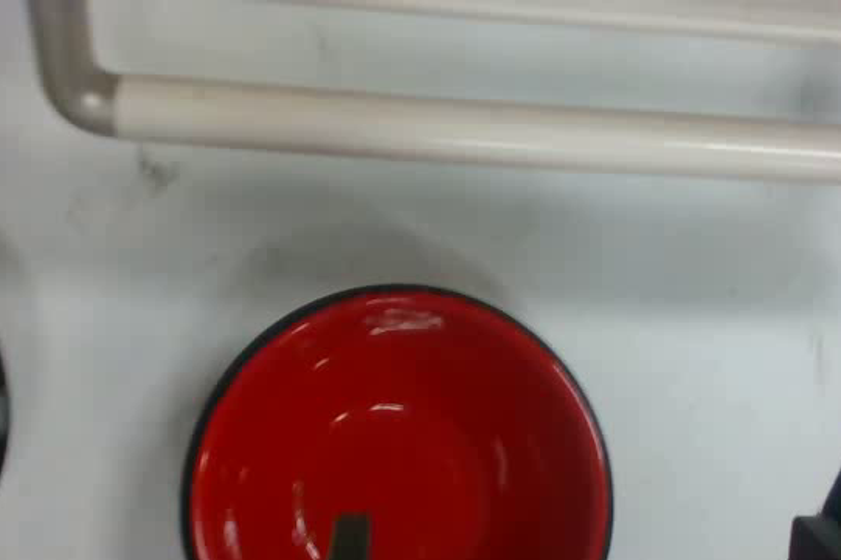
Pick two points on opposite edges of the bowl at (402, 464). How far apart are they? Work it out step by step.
Actual size ≈ 15.4 cm
Edge pixels: (195, 433), (610, 508)
Size in the image = √((610 − 195)² + (508 − 433)²) = 422 px
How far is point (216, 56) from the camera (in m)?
0.41
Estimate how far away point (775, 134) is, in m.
0.31
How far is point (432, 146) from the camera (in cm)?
29.9
